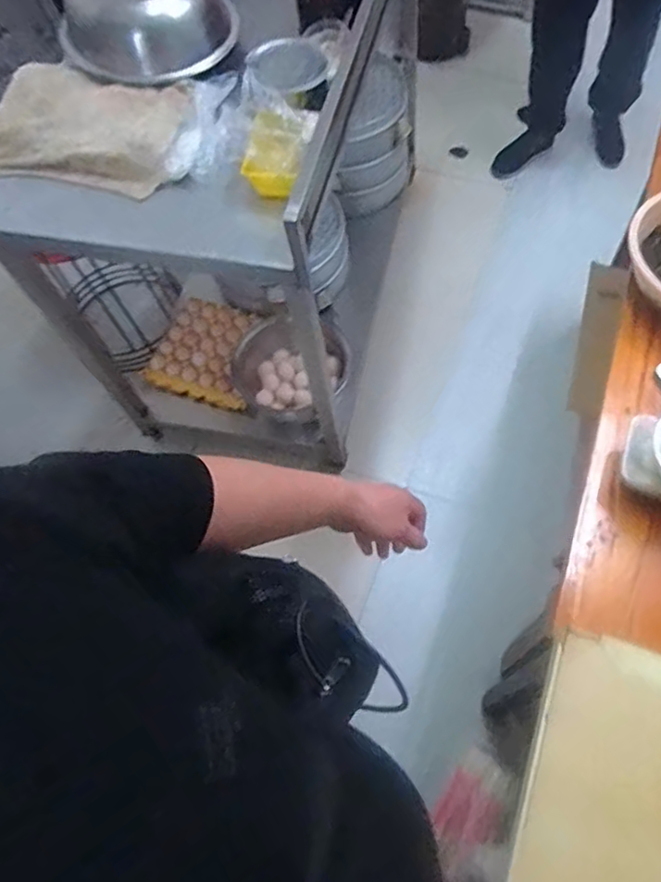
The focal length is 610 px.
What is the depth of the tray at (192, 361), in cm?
166.3
